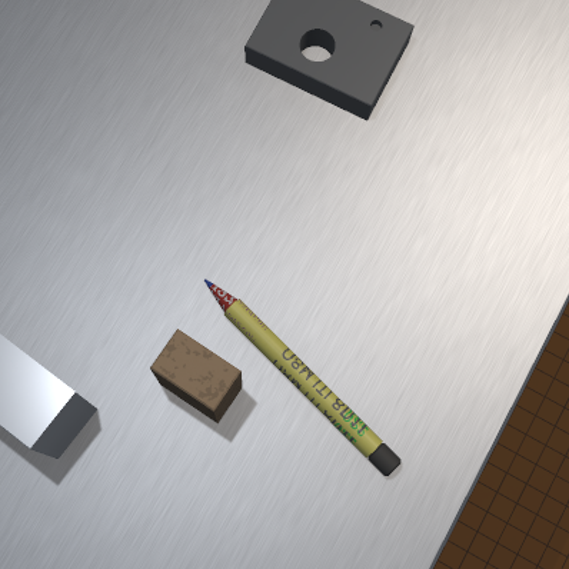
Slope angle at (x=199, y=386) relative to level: 0°
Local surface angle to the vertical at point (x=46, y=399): 90°
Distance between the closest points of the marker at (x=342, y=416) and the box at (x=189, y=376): 2 cm
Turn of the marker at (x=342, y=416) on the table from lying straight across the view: 45°
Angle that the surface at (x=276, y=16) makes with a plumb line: 90°
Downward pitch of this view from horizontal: 76°
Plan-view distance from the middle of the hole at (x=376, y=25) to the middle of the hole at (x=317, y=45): 3 cm
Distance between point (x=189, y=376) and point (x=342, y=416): 8 cm
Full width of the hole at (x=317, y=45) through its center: 2 cm
